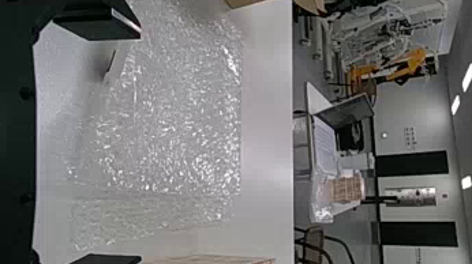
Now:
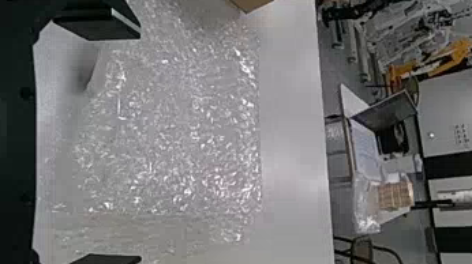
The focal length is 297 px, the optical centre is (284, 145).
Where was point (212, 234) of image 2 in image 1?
[197, 213]
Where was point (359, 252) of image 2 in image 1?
[311, 240]
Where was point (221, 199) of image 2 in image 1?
[207, 182]
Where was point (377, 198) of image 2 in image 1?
[332, 191]
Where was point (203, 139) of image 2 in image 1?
[195, 128]
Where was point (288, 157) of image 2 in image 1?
[261, 148]
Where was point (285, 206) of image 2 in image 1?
[256, 192]
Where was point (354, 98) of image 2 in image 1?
[318, 96]
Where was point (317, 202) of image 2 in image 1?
[282, 190]
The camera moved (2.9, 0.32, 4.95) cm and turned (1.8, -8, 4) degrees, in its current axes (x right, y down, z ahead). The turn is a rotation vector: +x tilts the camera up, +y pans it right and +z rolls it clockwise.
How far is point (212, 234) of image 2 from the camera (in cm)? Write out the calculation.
Same point in image 1: (197, 213)
Lens distortion: small
Without the rotation = (197, 213) rotated by (-1.8, 8, -4) degrees = (245, 225)
Shift in x = 245 - 212 = 33 px
Pixels from centre = 245 - 284 = -39 px
Depth = (focal length * move right - pixels from centre * move ahead) / shift = (297 * 2.9 - (-39) * 4.95) / 33 = (861.3 - (-193.05)) / 33 = 1054.35 / 33 = 31.9 cm
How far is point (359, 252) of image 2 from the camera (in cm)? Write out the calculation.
Same point in image 1: (311, 240)
Lens distortion: small
Without the rotation = (311, 240) rotated by (-1.8, 8, -4) degrees = (361, 249)
Shift in y = 249 - 252 = -3 px, too small to triangulate
Estimated depth ≈ 181.8 cm
